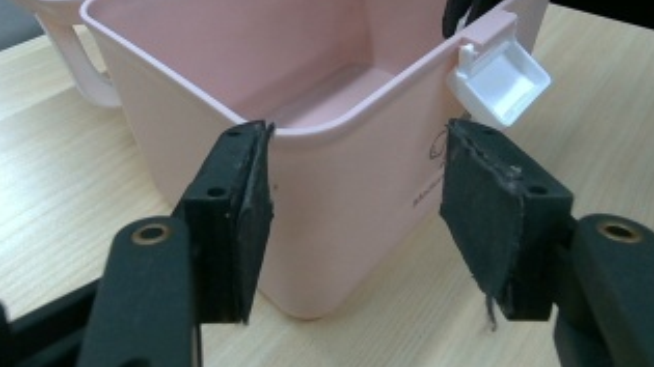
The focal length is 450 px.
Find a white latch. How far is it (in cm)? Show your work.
Location: (497, 81)
Opposite edges: (469, 26), (518, 117)
Size in the image = √((518 - 469)² + (117 - 26)²) = 103 px
Actual size ≈ 4.3 cm
Depth = focal length × actual size / size in the image = 450 × 4.3 / 103 = 18.8 cm
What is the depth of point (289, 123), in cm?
33.5
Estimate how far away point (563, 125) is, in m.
0.333
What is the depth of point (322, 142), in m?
0.142
